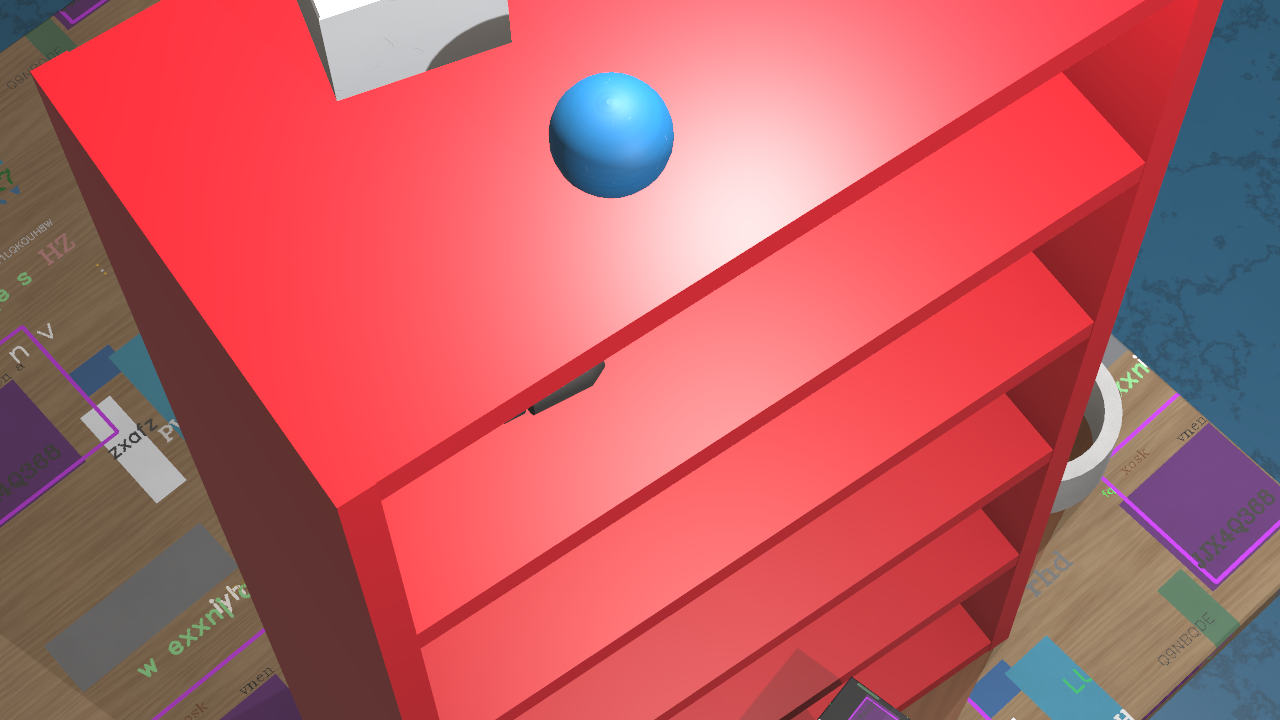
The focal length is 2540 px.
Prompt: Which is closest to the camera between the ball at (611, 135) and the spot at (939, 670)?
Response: The ball at (611, 135) is the nearer one.

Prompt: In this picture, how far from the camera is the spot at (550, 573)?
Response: Its depth is about 104.9 cm.

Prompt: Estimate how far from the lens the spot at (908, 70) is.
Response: Its depth is about 83.8 cm.

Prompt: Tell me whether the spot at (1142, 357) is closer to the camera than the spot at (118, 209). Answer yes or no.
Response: No.

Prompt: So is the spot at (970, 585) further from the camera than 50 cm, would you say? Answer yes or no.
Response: Yes.

